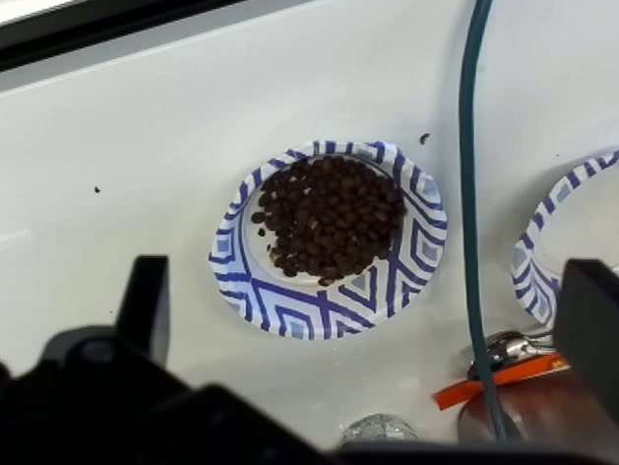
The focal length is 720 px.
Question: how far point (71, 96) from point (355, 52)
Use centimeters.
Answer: 17.0 centimeters

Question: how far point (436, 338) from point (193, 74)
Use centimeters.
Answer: 27.7 centimeters

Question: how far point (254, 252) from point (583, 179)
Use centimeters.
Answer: 21.0 centimeters

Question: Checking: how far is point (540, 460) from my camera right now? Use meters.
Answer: 0.099 meters

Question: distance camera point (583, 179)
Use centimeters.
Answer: 46.8 centimeters

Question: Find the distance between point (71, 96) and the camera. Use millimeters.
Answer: 409 millimeters

